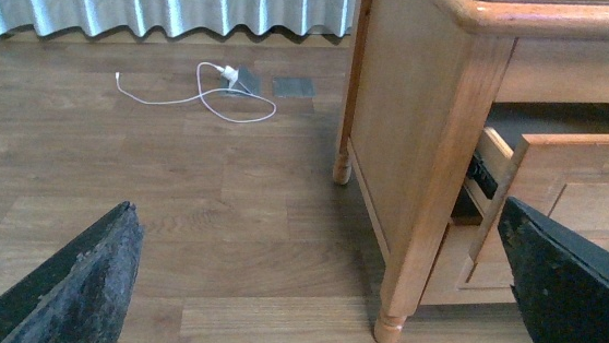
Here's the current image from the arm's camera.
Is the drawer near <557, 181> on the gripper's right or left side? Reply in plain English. Confirmed: right.
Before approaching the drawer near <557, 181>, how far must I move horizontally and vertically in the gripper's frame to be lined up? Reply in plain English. The gripper should go 215 mm to the right and 137 mm down.
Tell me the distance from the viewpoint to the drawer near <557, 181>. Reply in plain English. Somewhere near 339 mm.
